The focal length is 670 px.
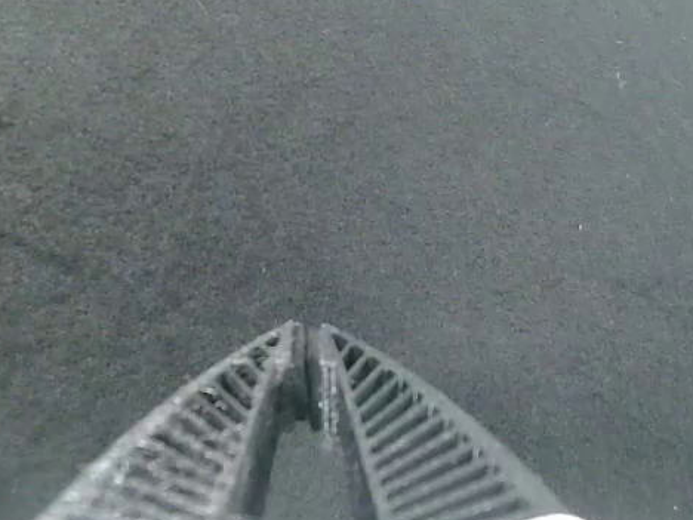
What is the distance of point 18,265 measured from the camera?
203 millimetres

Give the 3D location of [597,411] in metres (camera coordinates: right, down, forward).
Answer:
(0.077, 0.047, 0.209)

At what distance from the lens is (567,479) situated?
19.8 centimetres

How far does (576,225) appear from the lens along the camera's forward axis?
0.806ft

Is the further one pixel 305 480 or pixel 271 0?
pixel 271 0

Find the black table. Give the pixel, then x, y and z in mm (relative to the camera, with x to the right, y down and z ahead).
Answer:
(484, 113), at (55, -59, 266)

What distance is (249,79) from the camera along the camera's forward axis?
253 millimetres

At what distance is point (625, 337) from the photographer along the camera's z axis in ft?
0.75

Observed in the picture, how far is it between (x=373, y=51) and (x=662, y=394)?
166mm

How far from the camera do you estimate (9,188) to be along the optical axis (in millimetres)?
215

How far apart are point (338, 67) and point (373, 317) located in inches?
4.29

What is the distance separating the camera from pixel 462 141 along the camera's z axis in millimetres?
256

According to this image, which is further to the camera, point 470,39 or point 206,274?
point 470,39

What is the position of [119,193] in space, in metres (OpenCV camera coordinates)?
(-0.074, -0.022, 0.221)

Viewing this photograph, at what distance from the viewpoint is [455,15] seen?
291 mm

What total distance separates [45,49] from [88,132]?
0.137 feet

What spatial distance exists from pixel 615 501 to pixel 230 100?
0.18 meters
